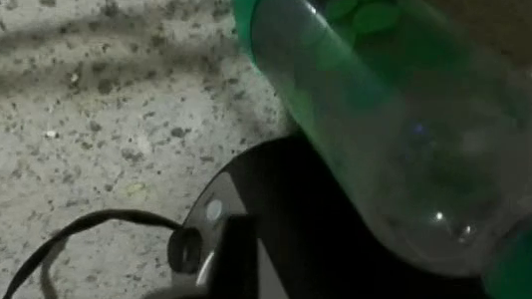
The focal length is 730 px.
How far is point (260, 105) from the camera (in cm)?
44.8
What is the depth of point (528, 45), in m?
0.507
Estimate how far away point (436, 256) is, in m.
0.247
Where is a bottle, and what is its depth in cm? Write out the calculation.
Pixel: (435, 130)
Edges: (365, 223), (496, 57)
Size in the image = sqrt((496 - 365)^2 + (223 - 57)^2) = 211 px
Real size: about 7.6 cm
Depth = focal length * real size / size in the image = 730 * 7.6 / 211 = 26.3 cm
